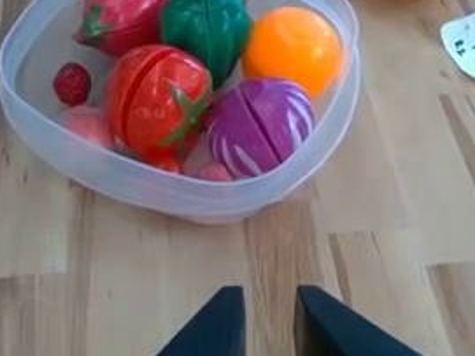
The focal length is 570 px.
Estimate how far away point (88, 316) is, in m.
0.265
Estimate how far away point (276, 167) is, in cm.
27.5
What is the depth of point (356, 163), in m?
0.324
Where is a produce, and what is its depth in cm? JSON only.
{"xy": [162, 92], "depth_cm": 27.1}
